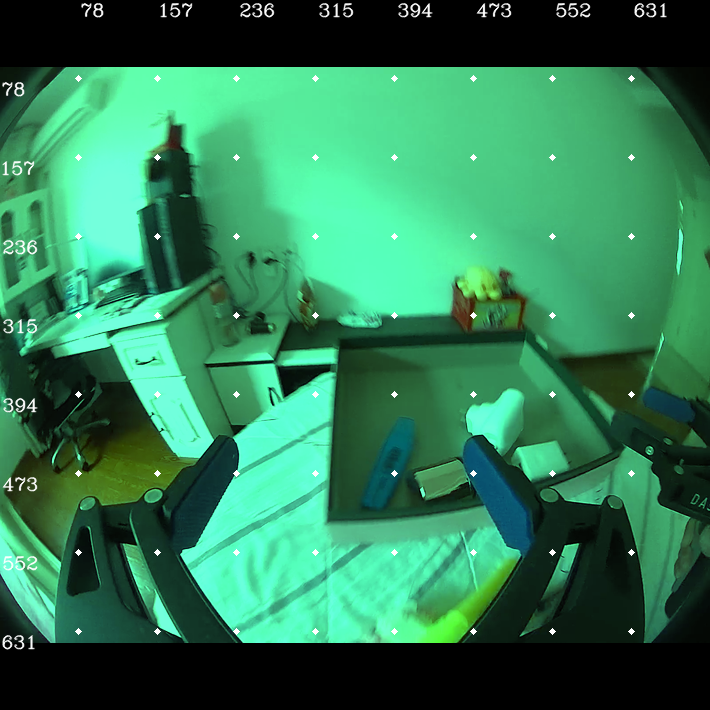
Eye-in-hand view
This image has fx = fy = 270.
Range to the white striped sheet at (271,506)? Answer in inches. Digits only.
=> 8.1
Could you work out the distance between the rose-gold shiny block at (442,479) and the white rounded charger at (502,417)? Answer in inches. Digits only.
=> 3.3
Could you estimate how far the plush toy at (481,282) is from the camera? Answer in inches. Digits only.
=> 40.7
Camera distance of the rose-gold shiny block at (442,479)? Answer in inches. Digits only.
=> 7.0
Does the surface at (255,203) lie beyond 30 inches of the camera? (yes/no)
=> Yes
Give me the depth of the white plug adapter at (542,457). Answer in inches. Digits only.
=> 7.7
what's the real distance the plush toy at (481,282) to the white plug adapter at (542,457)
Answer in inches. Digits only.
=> 39.9
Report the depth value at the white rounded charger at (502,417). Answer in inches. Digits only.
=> 8.4
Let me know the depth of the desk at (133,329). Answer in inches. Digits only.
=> 28.8
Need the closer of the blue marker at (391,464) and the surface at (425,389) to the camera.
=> blue marker at (391,464)
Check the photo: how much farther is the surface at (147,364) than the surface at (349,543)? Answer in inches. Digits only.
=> 24.2
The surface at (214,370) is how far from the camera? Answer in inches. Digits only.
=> 39.4
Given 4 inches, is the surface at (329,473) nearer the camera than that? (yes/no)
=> No
